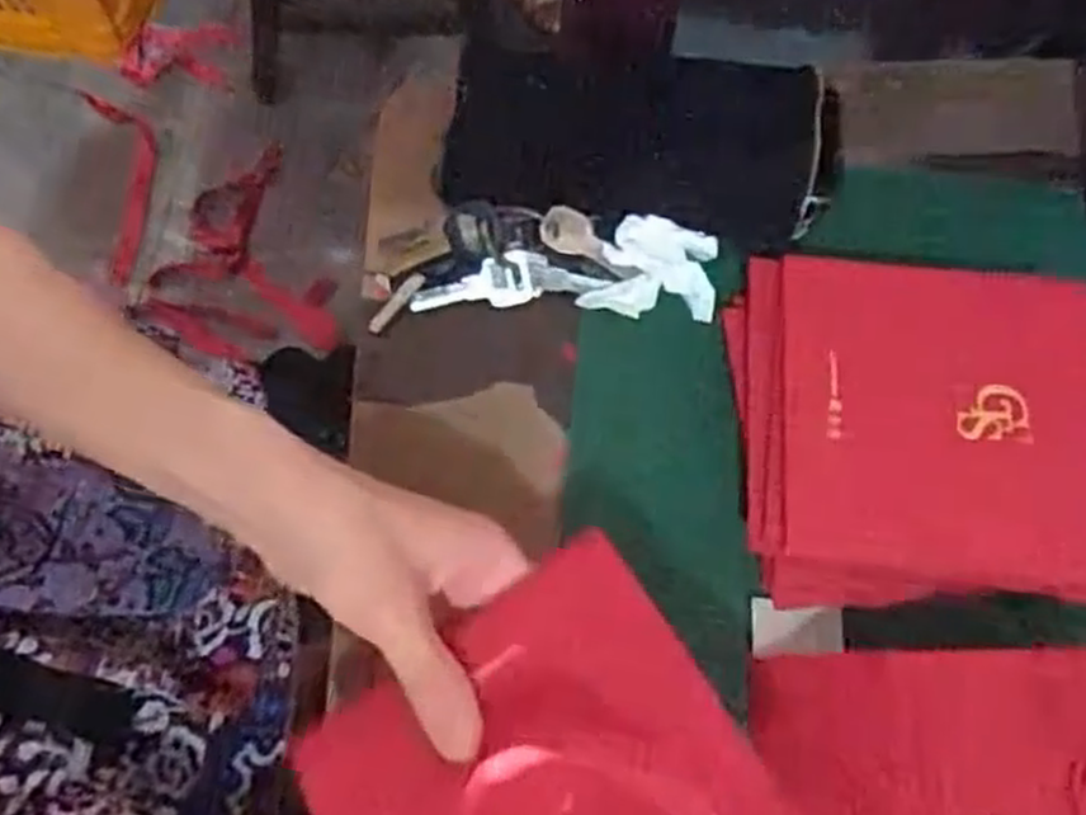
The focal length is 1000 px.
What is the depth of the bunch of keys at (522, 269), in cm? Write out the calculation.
Edges: (382, 302), (716, 293)
Real span ≈ 17.0 cm
Apparent span = √((716 − 382)² + (302 − 293)²) = 334 px
Depth = focal length × real span / apparent span = 1000 × 17.0 / 334 = 50.9 cm
